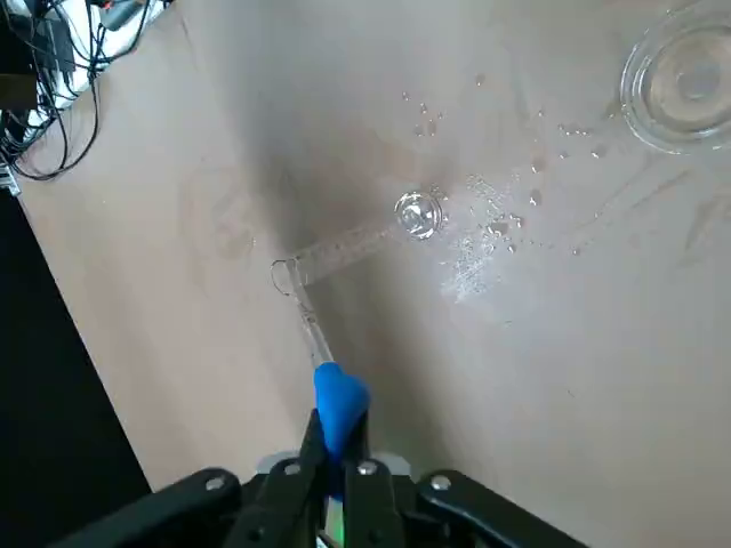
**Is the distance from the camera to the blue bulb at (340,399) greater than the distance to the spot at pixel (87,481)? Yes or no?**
No.

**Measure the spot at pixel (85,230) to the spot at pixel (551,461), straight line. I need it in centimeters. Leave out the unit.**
104.5

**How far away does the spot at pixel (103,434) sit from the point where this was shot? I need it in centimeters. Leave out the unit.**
123.1

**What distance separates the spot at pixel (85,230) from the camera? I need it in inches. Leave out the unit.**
39.6

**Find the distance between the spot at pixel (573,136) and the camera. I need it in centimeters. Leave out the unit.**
41.9

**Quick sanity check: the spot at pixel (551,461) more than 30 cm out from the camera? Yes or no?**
Yes.

